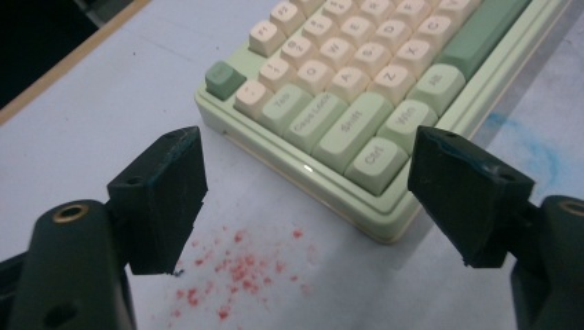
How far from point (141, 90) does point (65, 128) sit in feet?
0.259

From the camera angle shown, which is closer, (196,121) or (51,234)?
(51,234)

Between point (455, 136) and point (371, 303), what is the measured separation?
2.91 inches

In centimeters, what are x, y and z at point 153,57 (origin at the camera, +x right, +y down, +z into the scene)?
(-13.3, -10.4, 28.4)

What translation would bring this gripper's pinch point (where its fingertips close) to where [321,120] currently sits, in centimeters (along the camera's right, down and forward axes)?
(0.9, -1.7, 3.2)

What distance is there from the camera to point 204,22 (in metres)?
0.287

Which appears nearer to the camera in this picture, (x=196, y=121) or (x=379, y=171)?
(x=379, y=171)

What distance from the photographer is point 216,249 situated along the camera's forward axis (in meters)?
0.157

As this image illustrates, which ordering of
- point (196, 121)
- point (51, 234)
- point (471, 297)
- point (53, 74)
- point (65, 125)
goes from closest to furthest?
point (51, 234) < point (471, 297) < point (196, 121) < point (65, 125) < point (53, 74)

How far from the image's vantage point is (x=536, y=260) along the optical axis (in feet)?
0.215

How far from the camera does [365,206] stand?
0.122 metres

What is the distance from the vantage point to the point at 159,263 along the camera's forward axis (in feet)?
0.252

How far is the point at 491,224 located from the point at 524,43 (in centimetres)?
11.4

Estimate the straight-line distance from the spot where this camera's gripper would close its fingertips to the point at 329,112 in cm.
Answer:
4.1

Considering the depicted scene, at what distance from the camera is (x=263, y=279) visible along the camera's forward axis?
141mm

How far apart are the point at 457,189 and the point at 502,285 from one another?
58mm

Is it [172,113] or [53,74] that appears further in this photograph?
[53,74]

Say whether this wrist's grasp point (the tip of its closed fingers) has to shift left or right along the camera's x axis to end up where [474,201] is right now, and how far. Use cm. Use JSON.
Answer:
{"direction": "right", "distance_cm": 4.3}

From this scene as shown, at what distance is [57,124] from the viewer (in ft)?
0.902

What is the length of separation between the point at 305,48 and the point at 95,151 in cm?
18.5

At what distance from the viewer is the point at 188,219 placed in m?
0.092

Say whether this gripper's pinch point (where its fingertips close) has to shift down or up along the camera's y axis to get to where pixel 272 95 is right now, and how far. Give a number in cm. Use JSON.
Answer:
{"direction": "up", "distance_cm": 3.3}

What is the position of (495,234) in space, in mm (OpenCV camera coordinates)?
(51, 17, 74)

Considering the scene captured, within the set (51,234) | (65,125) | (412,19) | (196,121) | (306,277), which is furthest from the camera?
(65,125)

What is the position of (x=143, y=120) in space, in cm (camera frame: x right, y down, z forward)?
(-11.8, -3.6, 23.6)

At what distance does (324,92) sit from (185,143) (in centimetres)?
7.9

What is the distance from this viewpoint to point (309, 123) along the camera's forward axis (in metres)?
0.141
